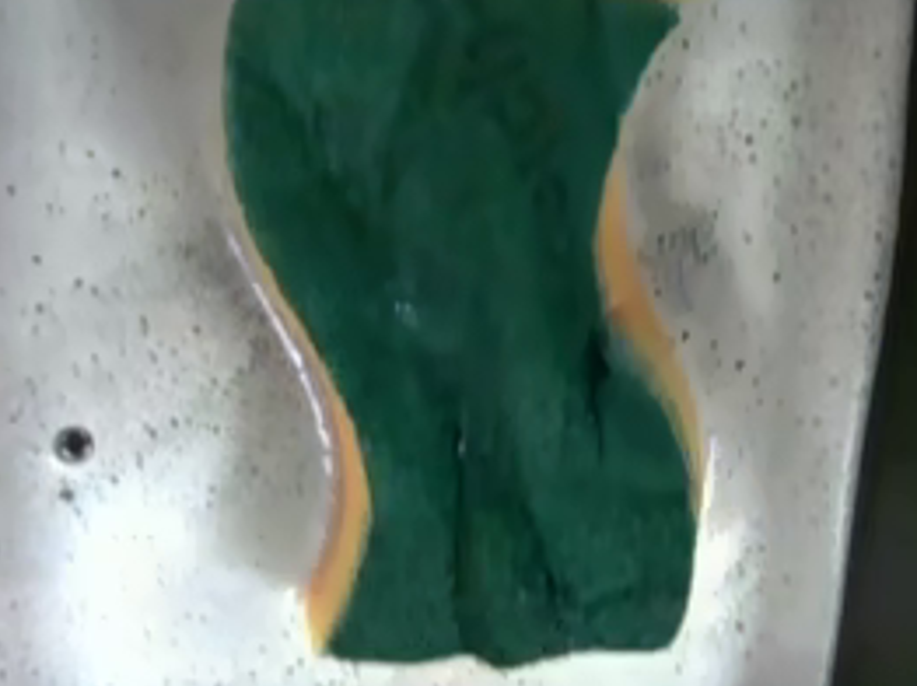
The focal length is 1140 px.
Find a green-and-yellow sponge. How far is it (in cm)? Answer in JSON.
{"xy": [470, 320], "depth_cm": 17.7}
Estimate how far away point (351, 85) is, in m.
0.16
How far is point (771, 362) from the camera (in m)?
0.21
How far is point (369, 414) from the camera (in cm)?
17.8
